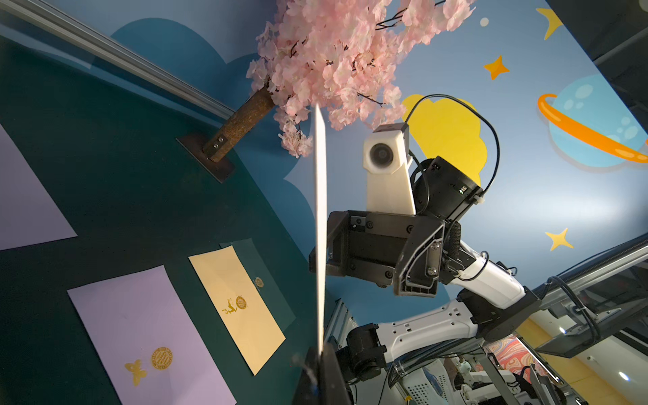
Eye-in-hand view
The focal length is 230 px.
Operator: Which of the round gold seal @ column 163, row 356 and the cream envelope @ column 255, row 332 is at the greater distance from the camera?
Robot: I'd go with the cream envelope.
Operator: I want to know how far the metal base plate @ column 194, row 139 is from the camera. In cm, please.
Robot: 60.3 centimetres from the camera.
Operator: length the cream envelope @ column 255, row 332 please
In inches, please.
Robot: My estimate is 8.4 inches.
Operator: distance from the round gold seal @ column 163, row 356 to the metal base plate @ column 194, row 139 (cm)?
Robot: About 50.3 centimetres, straight-line.
